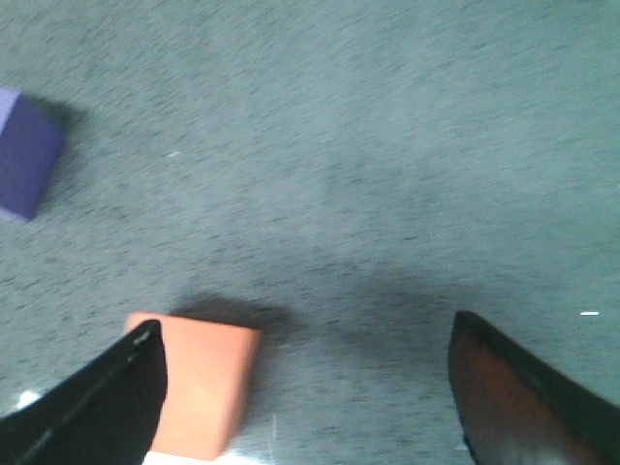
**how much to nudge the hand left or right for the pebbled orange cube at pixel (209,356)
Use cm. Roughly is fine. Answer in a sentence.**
The lateral move that lines the hand up with the pebbled orange cube at pixel (209,356) is 5cm left.

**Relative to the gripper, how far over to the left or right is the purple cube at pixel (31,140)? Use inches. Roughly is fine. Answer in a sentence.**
Centering the tool tip on the purple cube at pixel (31,140) calls for a sideways translation of 6in left.

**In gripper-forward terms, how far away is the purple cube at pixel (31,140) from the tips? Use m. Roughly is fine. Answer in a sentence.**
The gripper's remaining advance to be level with the purple cube at pixel (31,140) is 0.18m.

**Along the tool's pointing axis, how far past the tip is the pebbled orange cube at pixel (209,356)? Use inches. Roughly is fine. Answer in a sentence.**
Along where the gripper points, the separation between its tips and the pebbled orange cube at pixel (209,356) is 4in.

